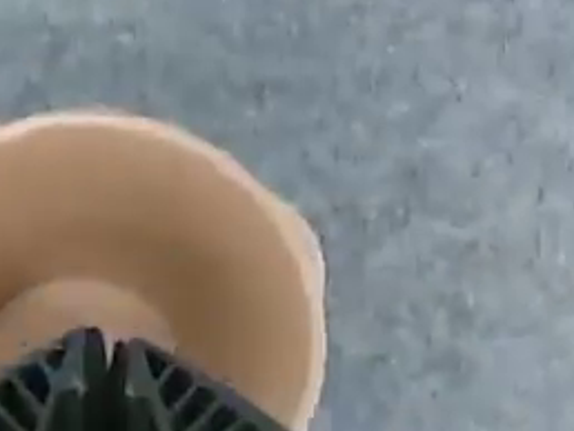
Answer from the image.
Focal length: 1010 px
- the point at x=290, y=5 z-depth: 39.8 cm
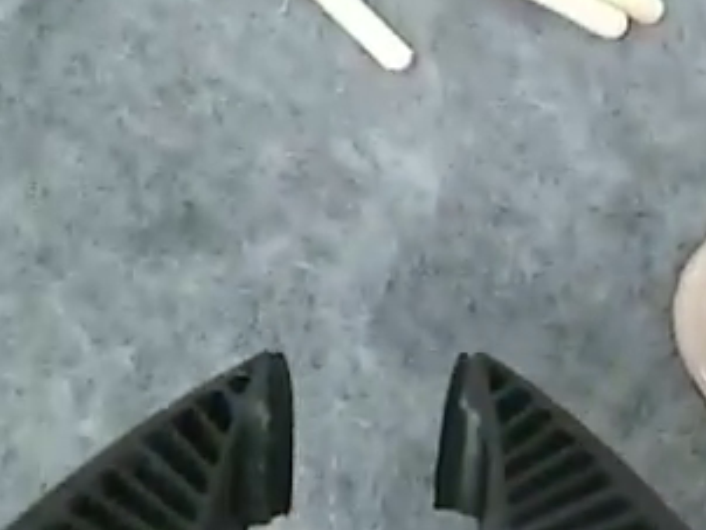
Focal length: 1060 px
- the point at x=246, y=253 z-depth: 18.4 cm
